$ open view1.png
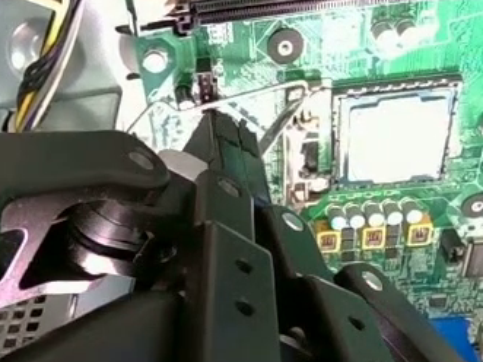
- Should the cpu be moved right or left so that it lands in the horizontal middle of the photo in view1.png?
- left
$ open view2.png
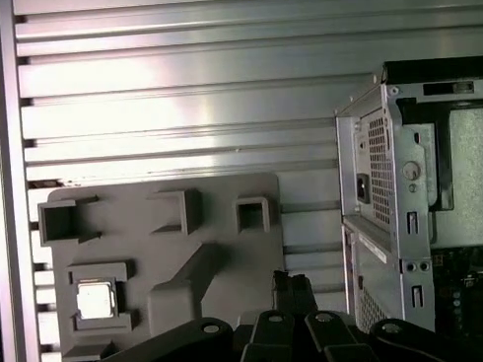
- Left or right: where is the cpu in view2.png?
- left
